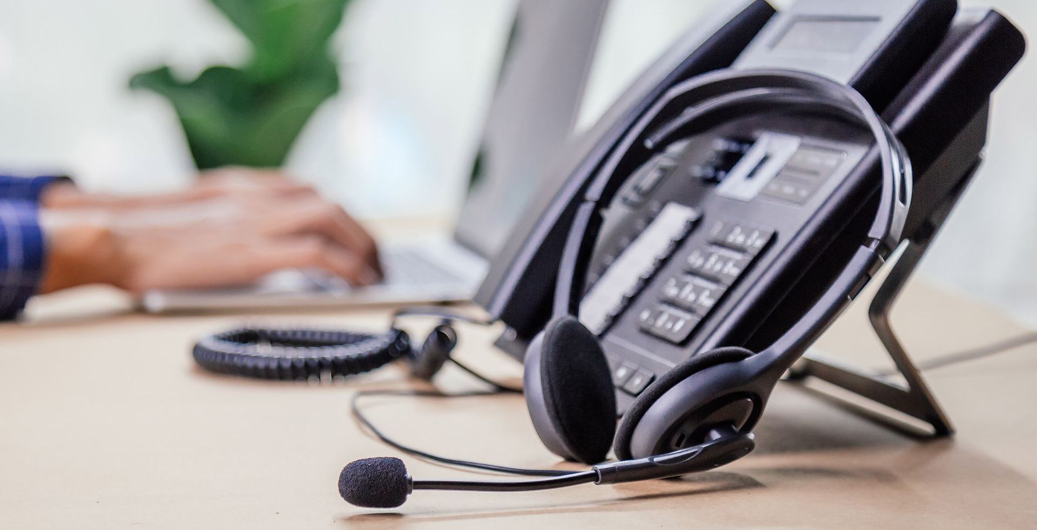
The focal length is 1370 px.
Measured point to point, the headset headband at [719, 110] and the black headset at [696, 385] are 17 centimetres apart.
The actual length of the black headset is close to 23 centimetres.
Between the coiled phone cord at [323, 350] and the phone stand, the one lying at greater depth is the coiled phone cord.
Width-wise, the headset headband comes in at 13 centimetres.
From one end to the other, the headset ear cushion at [577, 390] is roughly 6 centimetres.
Depth-wise, of the headset headband and the black headset, the nearer is the black headset.
